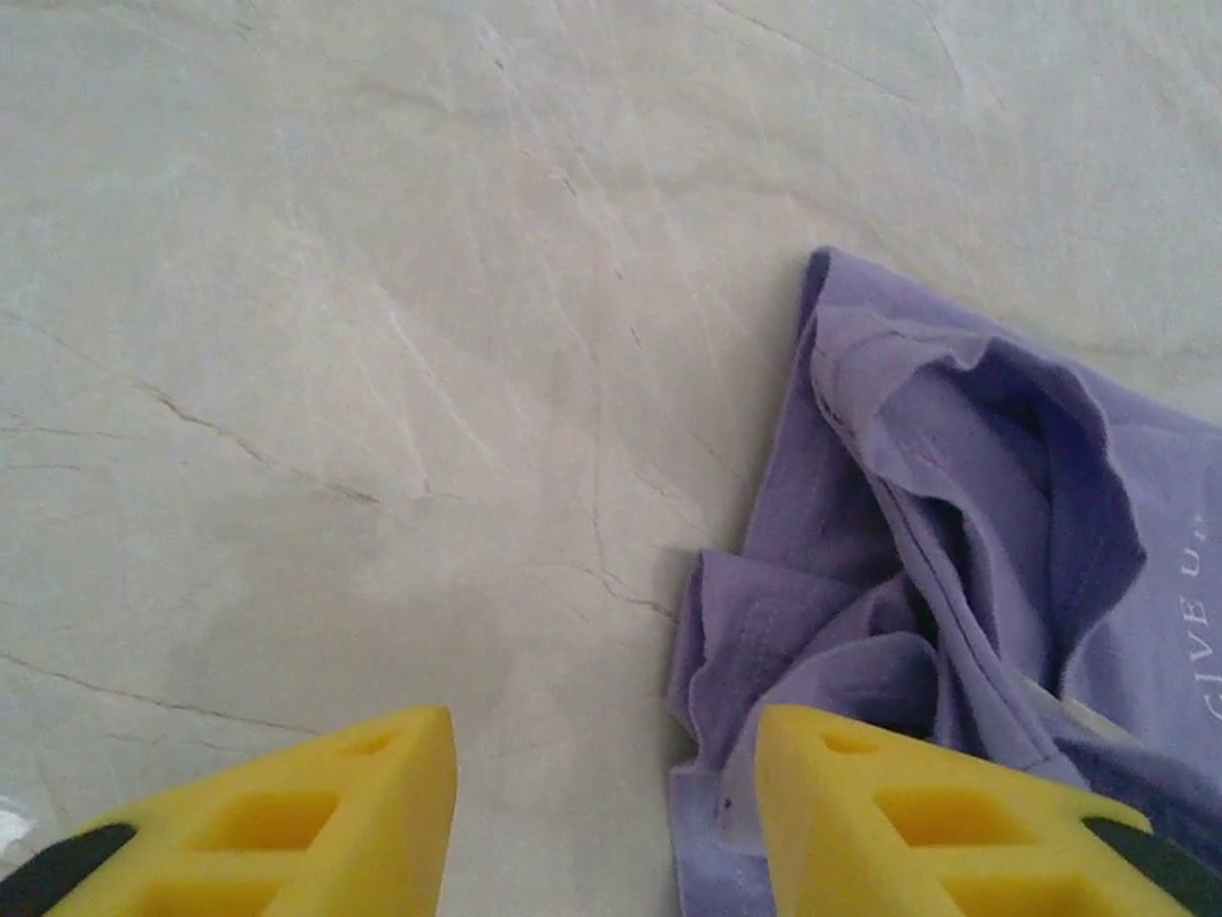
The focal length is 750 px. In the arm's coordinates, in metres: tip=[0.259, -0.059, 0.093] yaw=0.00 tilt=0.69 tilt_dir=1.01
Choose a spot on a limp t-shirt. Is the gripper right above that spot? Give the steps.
Limp t-shirt: at (955, 574)
Where the gripper would land: (463, 661)
Gap right in the picture ≈ 0.095 m
Gap up in the picture ≈ 0.018 m
Picture right, in the arm's axes = (cos(yaw), sin(yaw)) = (cos(0.00), sin(0.00)) = (1.000, 0.000)
Picture up, in the arm's axes = (-sin(yaw), cos(yaw)) = (0.000, 1.000)
Move = gap right × picture right + gap up × picture up = 0.095 × (1.000, 0.000) + 0.018 × (0.000, 1.000) = (0.095, 0.018) m
New position = tip + move = (0.259, -0.059) + (0.095, 0.018) = (0.354, -0.041) m
Distance to move = √(0.095² + 0.018²) = 0.097 m
Lined up (within 0.02 m)? 0.097 ≥ 0.02, so no
